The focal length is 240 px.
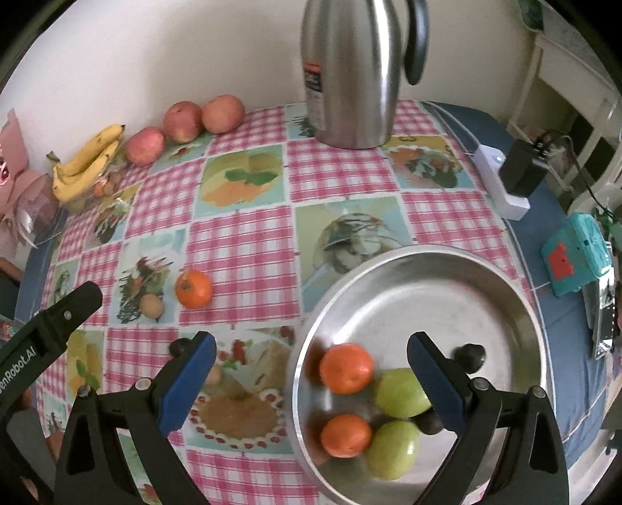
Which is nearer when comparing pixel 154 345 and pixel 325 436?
pixel 325 436

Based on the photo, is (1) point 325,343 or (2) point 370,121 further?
(2) point 370,121

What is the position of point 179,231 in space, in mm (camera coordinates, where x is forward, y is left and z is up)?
(254, 157, 43)

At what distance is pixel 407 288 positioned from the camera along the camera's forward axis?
0.644ft

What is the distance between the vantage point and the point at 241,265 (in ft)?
0.745

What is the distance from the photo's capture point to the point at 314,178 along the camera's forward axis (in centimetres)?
26.4

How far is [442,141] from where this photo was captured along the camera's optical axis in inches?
11.23

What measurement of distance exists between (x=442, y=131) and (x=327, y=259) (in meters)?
0.303

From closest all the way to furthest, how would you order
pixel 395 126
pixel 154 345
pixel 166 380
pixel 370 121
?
pixel 166 380
pixel 154 345
pixel 370 121
pixel 395 126

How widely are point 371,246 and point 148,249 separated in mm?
263

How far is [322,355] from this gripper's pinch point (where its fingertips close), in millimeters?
56

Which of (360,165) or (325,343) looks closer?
(325,343)

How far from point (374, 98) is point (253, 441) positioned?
37.1 cm

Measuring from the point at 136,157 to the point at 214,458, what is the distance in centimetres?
44.7

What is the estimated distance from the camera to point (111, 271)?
0.243 metres

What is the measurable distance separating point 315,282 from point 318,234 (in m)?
0.050

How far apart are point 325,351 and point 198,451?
15.7 cm

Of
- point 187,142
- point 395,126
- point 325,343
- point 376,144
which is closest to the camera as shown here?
point 325,343

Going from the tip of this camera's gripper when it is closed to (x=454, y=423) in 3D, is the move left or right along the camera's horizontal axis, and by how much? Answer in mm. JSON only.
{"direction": "right", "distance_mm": 49}

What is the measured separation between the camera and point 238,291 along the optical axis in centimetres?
21.7

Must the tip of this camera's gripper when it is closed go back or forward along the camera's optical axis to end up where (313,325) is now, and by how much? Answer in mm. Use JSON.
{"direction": "forward", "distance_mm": 36}

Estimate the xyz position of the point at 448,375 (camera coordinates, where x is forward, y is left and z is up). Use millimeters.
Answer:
(71, -51, -40)

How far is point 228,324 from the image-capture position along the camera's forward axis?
20.4cm

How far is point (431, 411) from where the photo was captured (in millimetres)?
138

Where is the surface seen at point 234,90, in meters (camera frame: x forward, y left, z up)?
(0.320, 0.132, 0.312)

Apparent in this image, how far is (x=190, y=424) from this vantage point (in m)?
0.164

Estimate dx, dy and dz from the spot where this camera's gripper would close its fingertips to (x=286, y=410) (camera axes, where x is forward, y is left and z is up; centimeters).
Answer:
(1.4, 1.7, -6.2)
